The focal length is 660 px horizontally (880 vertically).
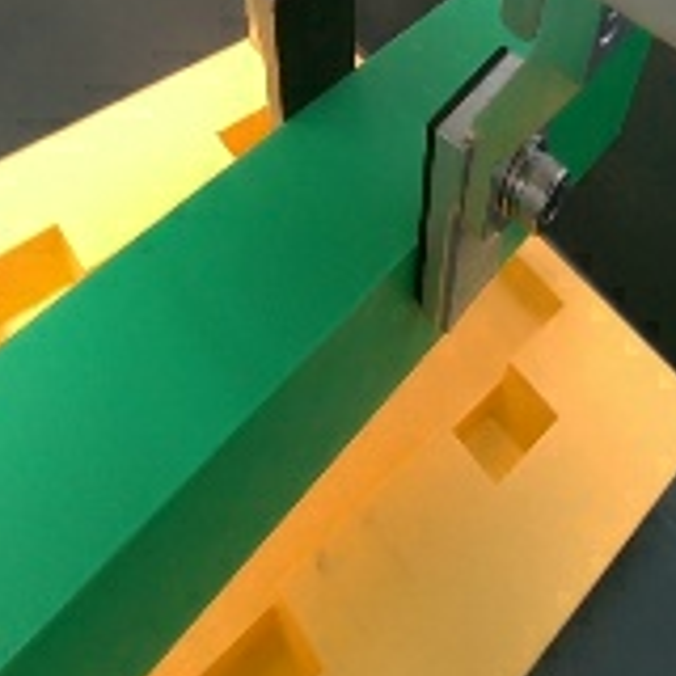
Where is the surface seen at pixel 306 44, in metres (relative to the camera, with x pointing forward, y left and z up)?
(0.136, 0.006, 0.045)

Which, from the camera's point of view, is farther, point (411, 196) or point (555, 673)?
point (555, 673)

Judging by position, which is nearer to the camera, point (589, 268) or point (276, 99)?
point (276, 99)

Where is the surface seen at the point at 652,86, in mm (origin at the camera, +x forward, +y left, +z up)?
(279, -134, 80)

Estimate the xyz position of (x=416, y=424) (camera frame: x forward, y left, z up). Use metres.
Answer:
(0.226, -0.027, -0.022)

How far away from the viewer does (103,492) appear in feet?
0.31

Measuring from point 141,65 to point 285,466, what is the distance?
0.31m

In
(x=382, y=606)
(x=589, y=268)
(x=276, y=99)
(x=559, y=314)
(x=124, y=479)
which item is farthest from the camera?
(x=589, y=268)

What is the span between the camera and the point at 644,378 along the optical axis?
232 mm

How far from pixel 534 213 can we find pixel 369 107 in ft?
0.15

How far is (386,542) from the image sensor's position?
194 mm

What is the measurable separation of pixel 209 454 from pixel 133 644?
0.03m

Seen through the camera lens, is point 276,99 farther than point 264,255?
Yes

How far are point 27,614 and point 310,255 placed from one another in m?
0.06

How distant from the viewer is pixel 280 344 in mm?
108

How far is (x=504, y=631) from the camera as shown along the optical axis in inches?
7.23

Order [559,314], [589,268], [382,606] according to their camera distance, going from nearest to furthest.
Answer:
1. [382,606]
2. [559,314]
3. [589,268]

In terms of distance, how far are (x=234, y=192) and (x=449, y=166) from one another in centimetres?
4.3

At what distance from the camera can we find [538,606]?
0.19 metres

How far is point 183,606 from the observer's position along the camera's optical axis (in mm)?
110

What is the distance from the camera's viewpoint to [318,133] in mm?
135

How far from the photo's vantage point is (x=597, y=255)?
322mm

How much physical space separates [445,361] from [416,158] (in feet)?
0.38
